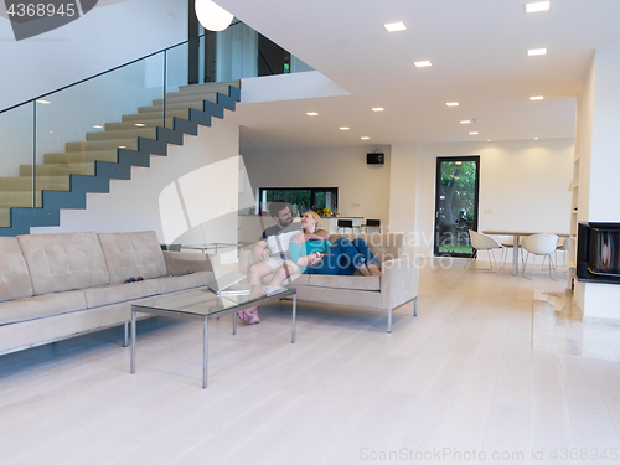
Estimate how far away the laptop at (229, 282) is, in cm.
377.5
